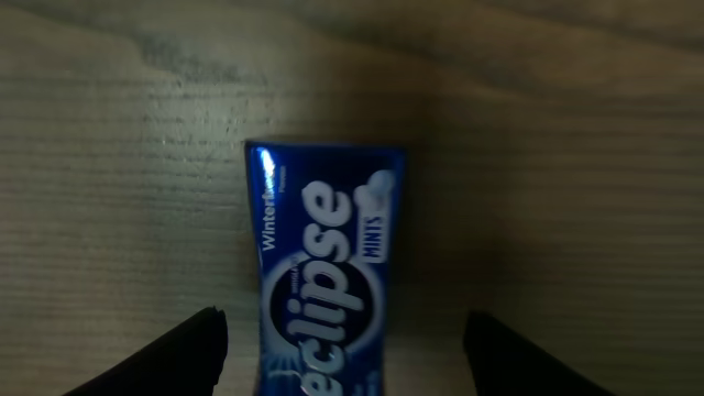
claw alignment to the blue mint pack at [327, 274] - 0.6 centimetres to the left, 1.6 centimetres up
